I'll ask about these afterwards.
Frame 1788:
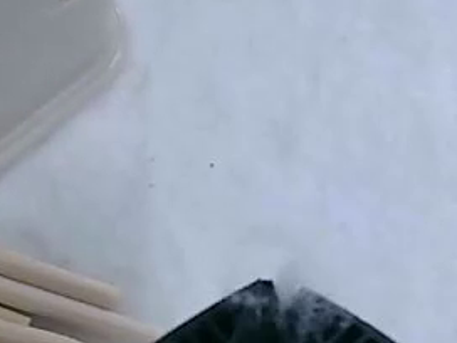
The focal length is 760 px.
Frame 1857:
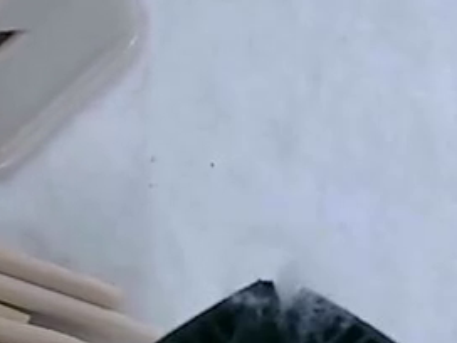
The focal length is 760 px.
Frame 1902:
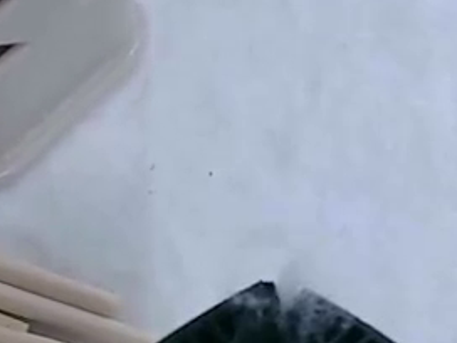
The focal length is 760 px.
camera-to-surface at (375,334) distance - 120 millimetres.
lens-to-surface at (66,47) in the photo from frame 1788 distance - 173 millimetres.
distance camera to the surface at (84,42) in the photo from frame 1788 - 178 millimetres.
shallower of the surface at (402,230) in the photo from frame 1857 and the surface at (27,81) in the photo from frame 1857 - The surface at (27,81) in the photo from frame 1857.
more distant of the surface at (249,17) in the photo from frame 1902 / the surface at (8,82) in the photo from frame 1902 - The surface at (249,17) in the photo from frame 1902.
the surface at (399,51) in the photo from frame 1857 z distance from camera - 219 millimetres.
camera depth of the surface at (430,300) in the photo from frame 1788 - 190 millimetres.
